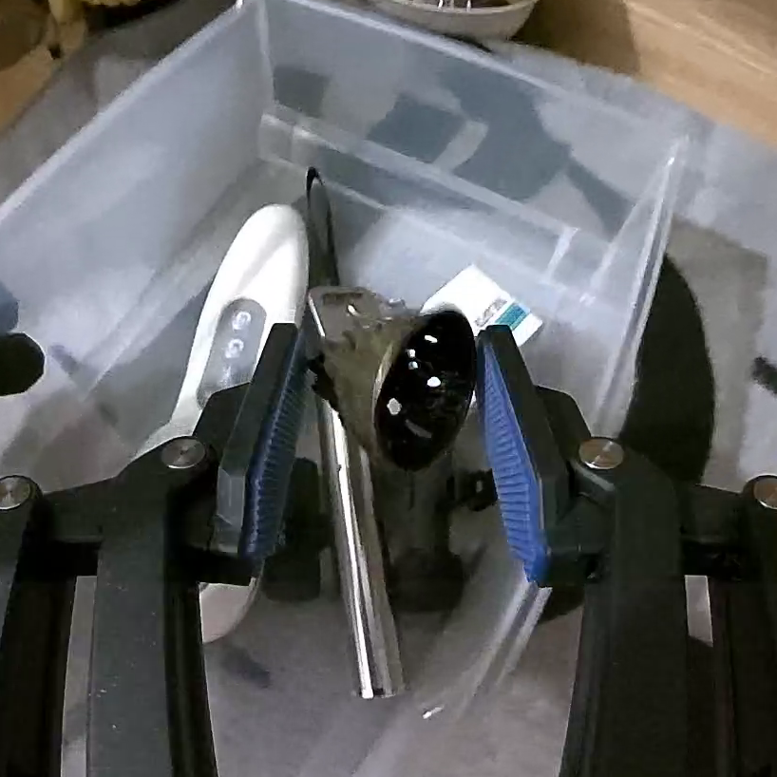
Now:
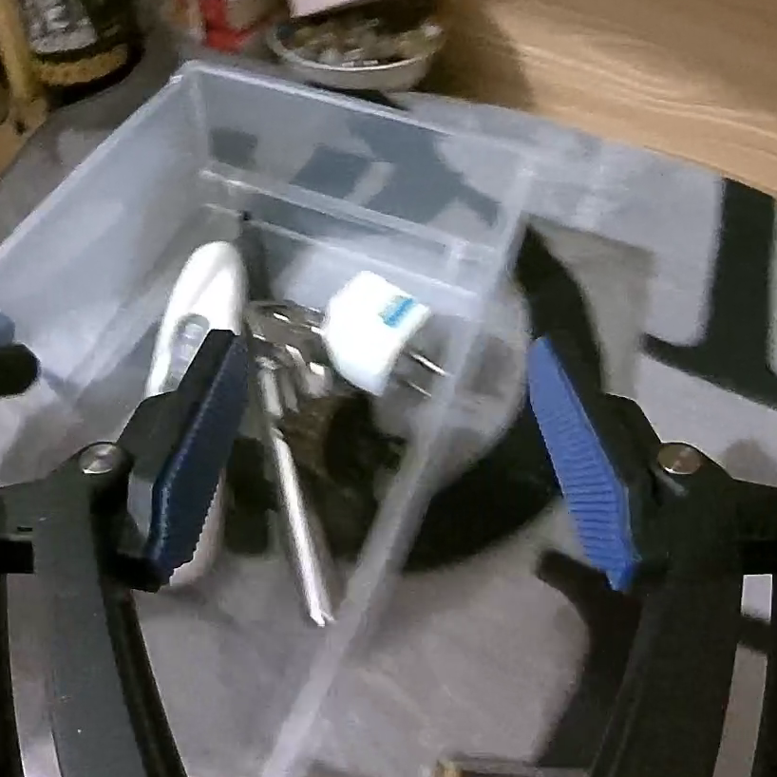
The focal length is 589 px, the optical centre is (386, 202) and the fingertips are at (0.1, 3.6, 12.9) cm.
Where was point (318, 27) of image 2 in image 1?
out of view
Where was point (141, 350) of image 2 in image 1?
[177, 331]
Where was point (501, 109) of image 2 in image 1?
[605, 73]
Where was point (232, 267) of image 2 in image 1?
[294, 240]
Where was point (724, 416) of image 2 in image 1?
out of view
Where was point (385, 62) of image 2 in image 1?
[482, 5]
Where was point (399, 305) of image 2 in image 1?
[503, 309]
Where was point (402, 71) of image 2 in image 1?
[501, 18]
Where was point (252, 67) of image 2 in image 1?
out of view
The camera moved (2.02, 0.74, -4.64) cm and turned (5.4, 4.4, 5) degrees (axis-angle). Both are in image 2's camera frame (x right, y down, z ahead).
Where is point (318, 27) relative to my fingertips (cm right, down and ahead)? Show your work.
In image 1: out of view, so can't triangulate
Depth by eye: about 34.6 cm
Right of the camera: about -4.1 cm
Down from the camera: about -10.7 cm
From the fingertips = (right, down, depth) - fingertips = (-4.1, -10.7, 34.6) - (0.1, 3.6, 12.9) = (-4.2, -14.3, 21.7) cm
Between the fingers? no
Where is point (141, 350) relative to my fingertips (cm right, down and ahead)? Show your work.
In image 1: (177, 331)
Lens distortion: too large to triangulate
Depth by eye: about 23.1 cm
Right of the camera: about -10.5 cm
Down from the camera: about 6.3 cm
From the fingertips = (right, down, depth) - fingertips = (-10.5, 6.3, 23.1) - (0.1, 3.6, 12.9) = (-10.6, 2.7, 10.2) cm
Between the fingers? no
